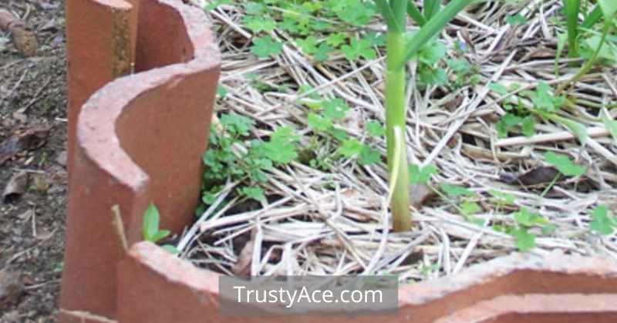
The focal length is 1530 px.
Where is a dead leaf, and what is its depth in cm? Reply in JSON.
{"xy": [531, 176], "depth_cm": 159.0}
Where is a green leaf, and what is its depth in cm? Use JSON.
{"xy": [568, 125], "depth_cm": 162.5}
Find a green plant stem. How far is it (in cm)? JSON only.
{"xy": [396, 122], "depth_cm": 150.8}
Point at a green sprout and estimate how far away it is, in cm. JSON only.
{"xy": [154, 229], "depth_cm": 136.1}
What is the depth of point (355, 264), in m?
1.455
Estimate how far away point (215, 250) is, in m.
1.469
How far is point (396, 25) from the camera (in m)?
1.504
